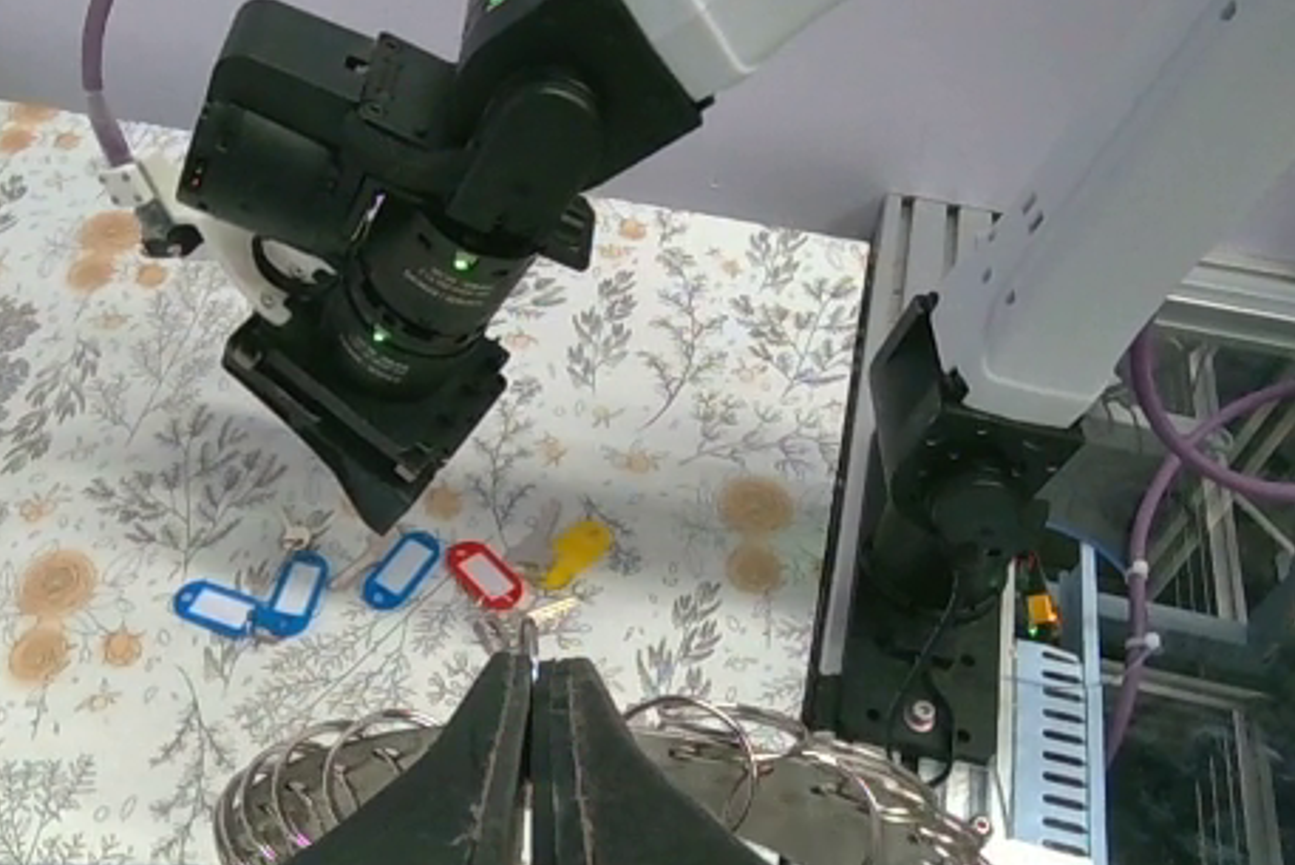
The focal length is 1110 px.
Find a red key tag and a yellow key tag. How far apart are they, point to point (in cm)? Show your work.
Red key tag: at (480, 571), depth ≈ 54.8 cm
Yellow key tag: at (587, 540), depth ≈ 56.2 cm
Offset across the image ≈ 5.6 cm
Depth offset = 56.2 - 54.8 = 1.4 cm
Total distance = √(offset across the image² + depth offset²) = √(5.6² + 1.4²) = 5.8 cm
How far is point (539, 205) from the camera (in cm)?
33.5
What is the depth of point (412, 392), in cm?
44.0
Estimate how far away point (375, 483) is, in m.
0.478
